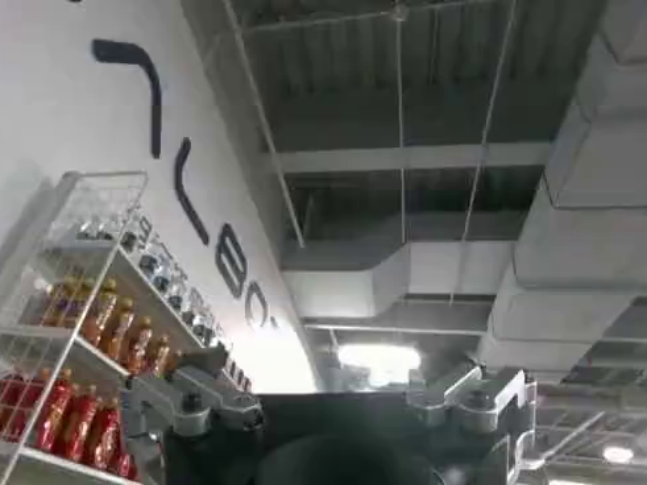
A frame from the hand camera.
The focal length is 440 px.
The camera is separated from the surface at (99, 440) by 82.4 centimeters.
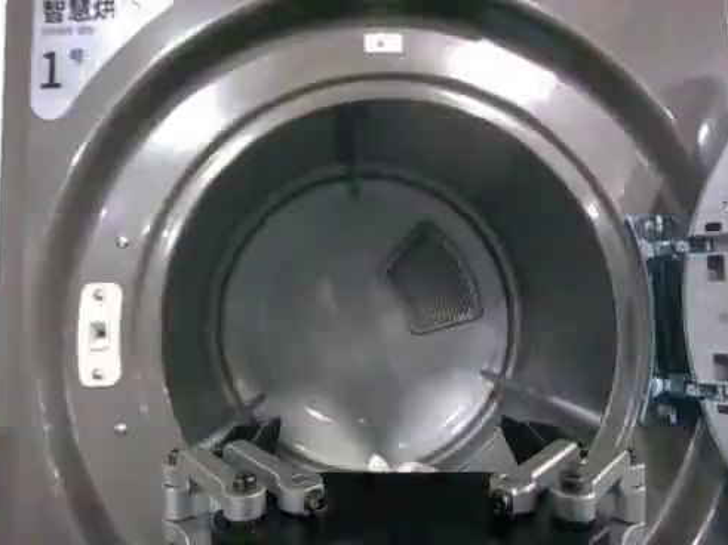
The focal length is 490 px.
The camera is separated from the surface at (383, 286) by 20.3 centimeters.
